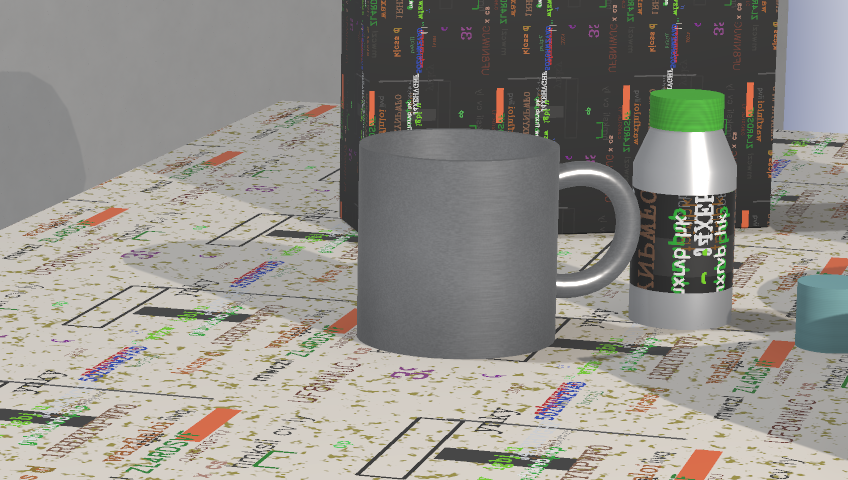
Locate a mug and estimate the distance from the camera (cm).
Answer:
(472, 241), 115.6 cm

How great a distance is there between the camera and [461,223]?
45.44 inches

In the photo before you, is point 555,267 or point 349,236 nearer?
point 555,267

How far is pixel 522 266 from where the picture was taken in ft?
3.827

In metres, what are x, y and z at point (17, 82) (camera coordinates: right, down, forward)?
(-0.640, -0.248, 4.767)

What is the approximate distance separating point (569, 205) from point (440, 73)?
0.294ft

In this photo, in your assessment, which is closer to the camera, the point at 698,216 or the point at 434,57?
the point at 698,216

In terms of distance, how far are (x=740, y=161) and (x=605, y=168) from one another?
23.5 centimetres

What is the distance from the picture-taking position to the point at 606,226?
55.72 inches

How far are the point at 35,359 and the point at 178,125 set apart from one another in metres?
3.932

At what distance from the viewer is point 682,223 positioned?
121.2cm

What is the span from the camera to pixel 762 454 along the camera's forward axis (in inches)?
40.78

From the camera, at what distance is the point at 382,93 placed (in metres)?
1.375

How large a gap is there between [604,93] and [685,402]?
324 mm

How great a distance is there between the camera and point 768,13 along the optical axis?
141.5 centimetres

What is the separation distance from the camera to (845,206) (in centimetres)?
149.4

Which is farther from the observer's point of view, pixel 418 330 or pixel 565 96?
pixel 565 96

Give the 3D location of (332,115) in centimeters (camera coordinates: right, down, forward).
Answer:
(-5.3, -7.2, 174.9)
